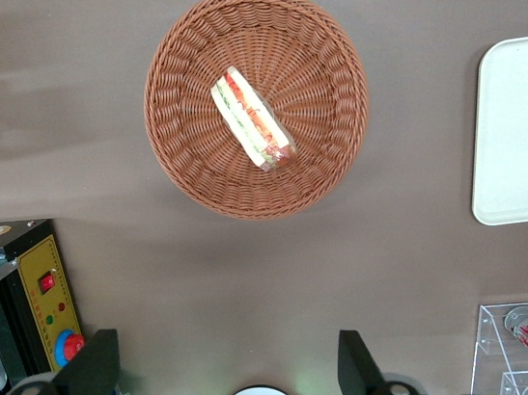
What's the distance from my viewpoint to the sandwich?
about 44.7 cm
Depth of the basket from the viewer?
about 53.0 cm
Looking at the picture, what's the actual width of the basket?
about 29.1 cm
